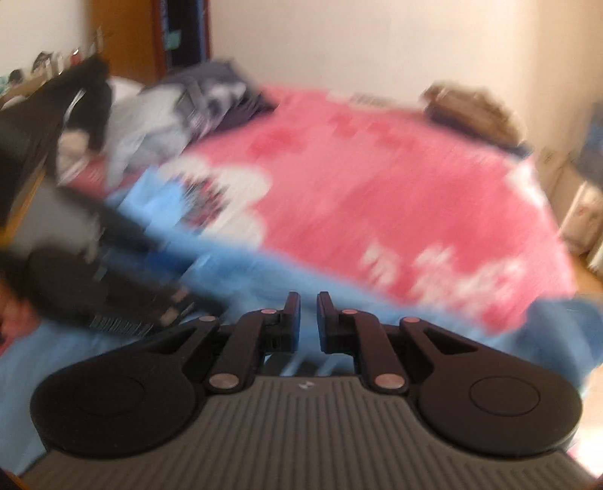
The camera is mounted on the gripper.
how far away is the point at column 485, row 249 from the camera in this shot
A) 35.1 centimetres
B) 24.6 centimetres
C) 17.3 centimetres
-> B
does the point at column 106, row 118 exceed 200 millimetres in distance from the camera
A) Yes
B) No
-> A
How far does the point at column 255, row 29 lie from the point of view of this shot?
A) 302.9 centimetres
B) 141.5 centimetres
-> B
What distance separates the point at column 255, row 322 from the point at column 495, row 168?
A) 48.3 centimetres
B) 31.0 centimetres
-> A
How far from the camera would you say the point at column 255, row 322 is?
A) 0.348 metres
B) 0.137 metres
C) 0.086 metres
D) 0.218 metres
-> C
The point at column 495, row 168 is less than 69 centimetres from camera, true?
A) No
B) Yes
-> B
